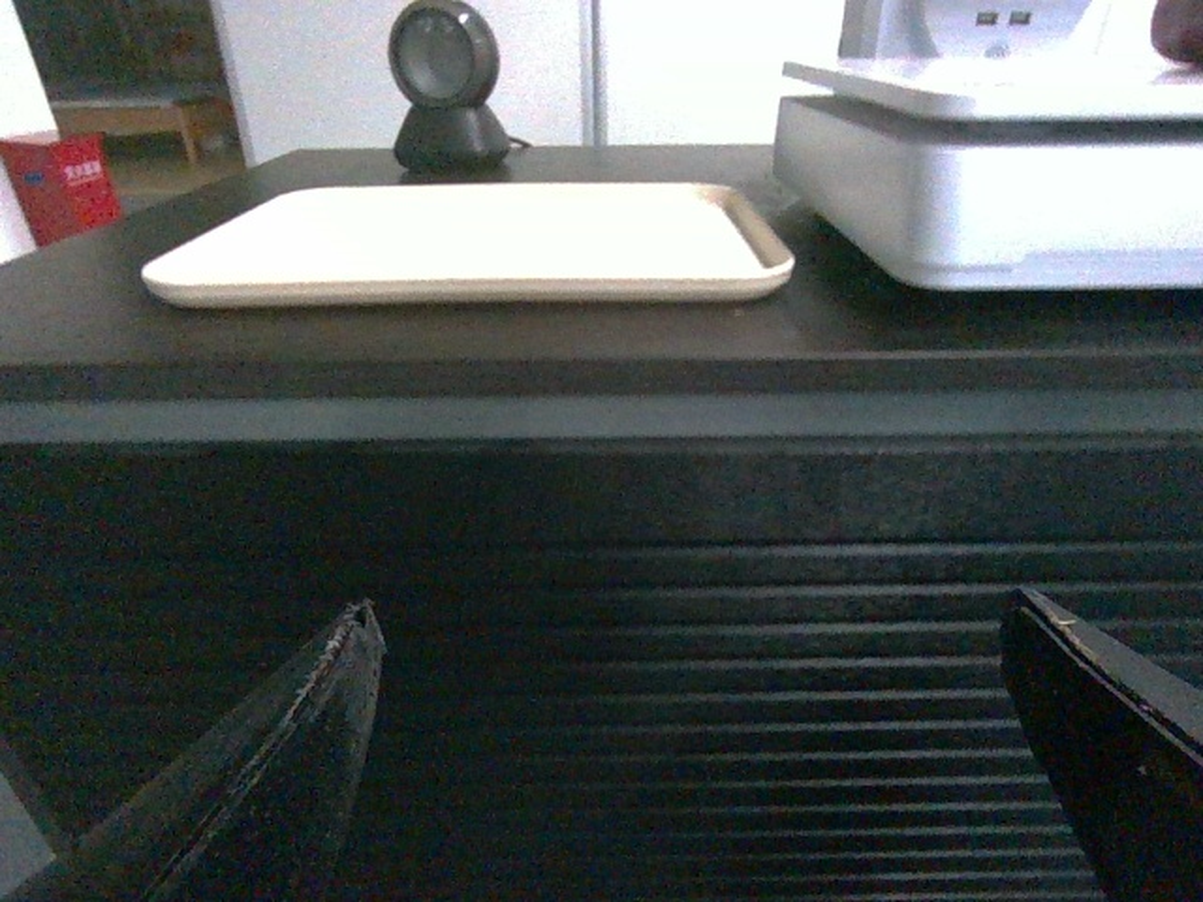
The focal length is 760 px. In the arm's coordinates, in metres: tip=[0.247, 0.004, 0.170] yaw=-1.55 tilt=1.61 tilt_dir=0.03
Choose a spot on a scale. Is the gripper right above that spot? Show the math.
Scale: at (976, 179)
Spot straight below the gripper: (671, 842)
Offset right in the picture ≈ 0.128 m
Offset up in the picture ≈ 0.225 m
Picture right, in the arm's axes = (cos(yaw), sin(yaw)) = (cos(-1.55), sin(-1.55)) = (0.021, -1.000)
Picture up, in the arm's axes = (-sin(yaw), cos(yaw)) = (1.000, 0.021)
Move = offset right * picture right + offset up * picture up = 0.128 * (0.021, -1.000) + 0.225 * (1.000, 0.021) = (0.228, -0.123) m
New position = tip + move = (0.247, 0.004) + (0.228, -0.123) = (0.475, -0.119) m
Length of the move = sqrt(0.228^2 + (-0.123)^2) = 0.259 m
Lined up (within 0.02 m)? 0.259 >= 0.02, so no
